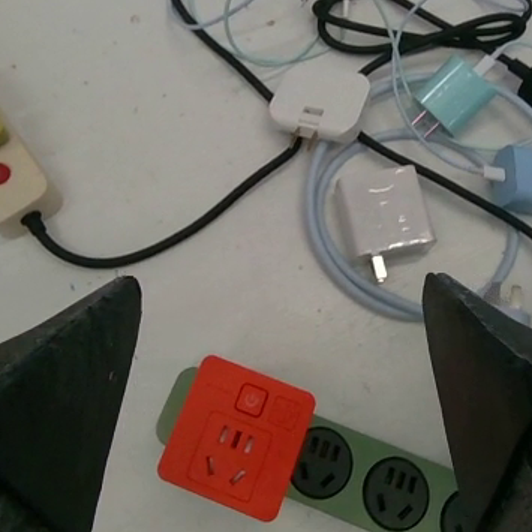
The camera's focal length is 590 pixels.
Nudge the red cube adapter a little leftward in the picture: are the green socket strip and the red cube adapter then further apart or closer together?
further apart
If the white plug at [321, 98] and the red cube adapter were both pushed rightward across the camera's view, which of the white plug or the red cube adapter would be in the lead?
the white plug
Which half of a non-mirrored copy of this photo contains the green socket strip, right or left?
right
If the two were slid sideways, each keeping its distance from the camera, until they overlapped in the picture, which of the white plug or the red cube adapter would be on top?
the red cube adapter
